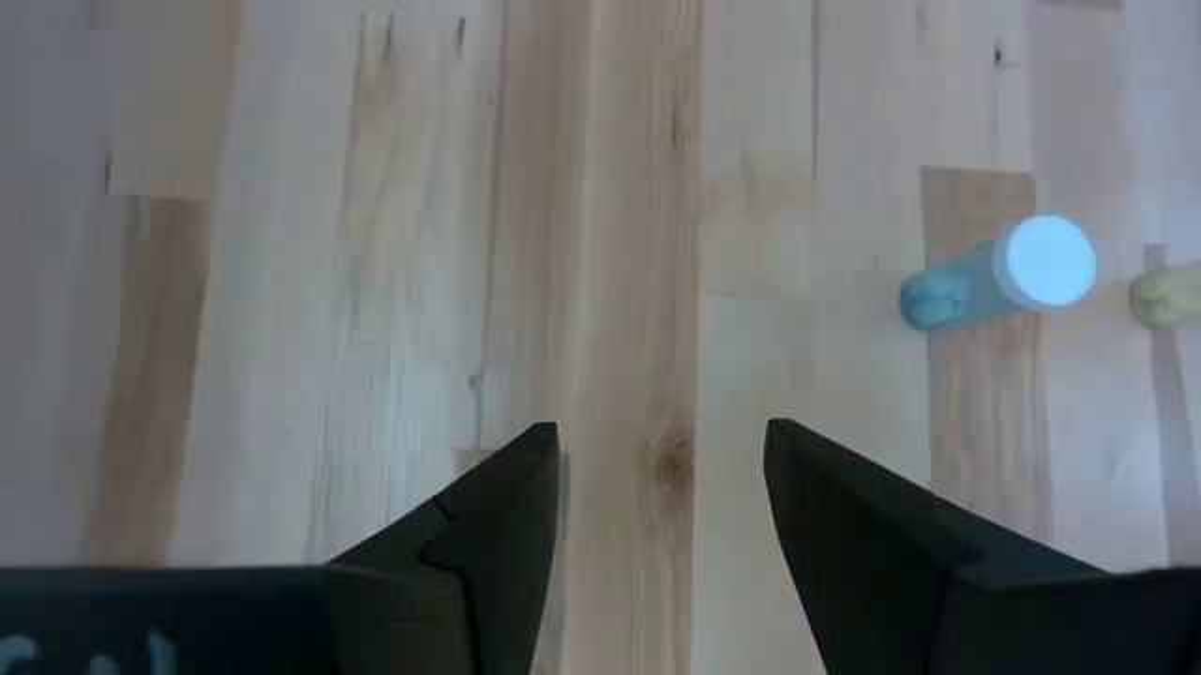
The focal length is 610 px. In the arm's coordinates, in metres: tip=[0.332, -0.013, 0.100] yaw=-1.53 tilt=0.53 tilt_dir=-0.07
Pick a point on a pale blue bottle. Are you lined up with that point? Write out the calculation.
Pale blue bottle: at (993, 276)
Going straight down, the gripper lands at: (615, 453)
Gap right in the picture ≈ 0.107 m
Gap up in the picture ≈ 0.051 m
Picture right, in the arm's axes = (cos(yaw), sin(yaw)) = (cos(-1.53), sin(-1.53)) = (0.041, -0.999)
Picture up, in the arm's axes = (-sin(yaw), cos(yaw)) = (0.999, 0.041)
Move = gap right × picture right + gap up × picture up = 0.107 × (0.041, -0.999) + 0.051 × (0.999, 0.041) = (0.055, -0.105) m
New position = tip + move = (0.332, -0.013) + (0.055, -0.105) = (0.387, -0.118) m
Length of the move = √(0.055² + (-0.105)²) = 0.119 m
Lined up (within 0.02 m)? 0.119 ≥ 0.02, so no
